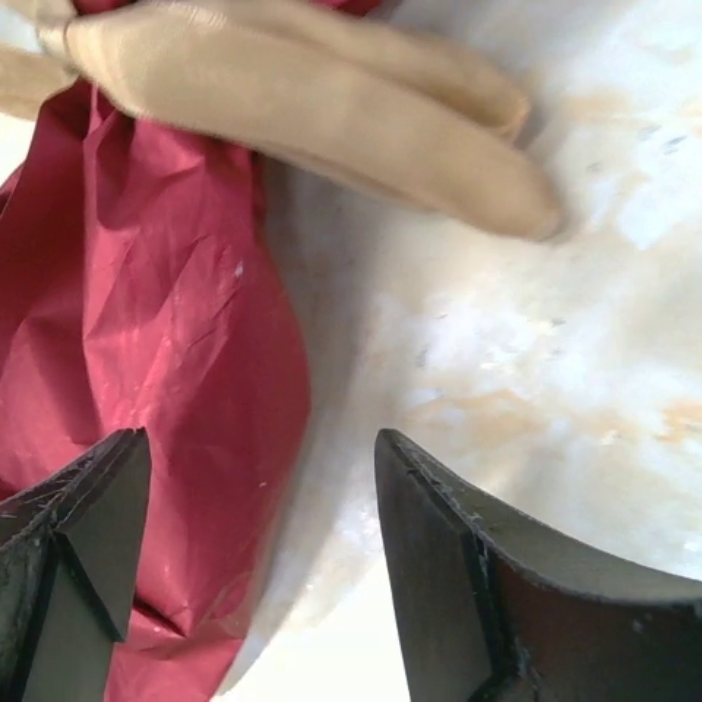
How far in front of the end effector tip, along its axis, is the tan ribbon, in centimeters? Answer in a sentence.

Only counting the approach direction, the tan ribbon is forward of the fingertip plane by 6.6 cm.

Which way should the end effector shift to line up with the tan ribbon, left or right? Answer in a sentence.

The tan ribbon lies to the gripper's right.

Tell me which way, left or right, the TCP should go for the red paper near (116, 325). Answer in a sentence.

The lateral correction needed for the red paper is to the left.

if the hand moves 6 cm straight ahead, does it still fall short of the red paper

no

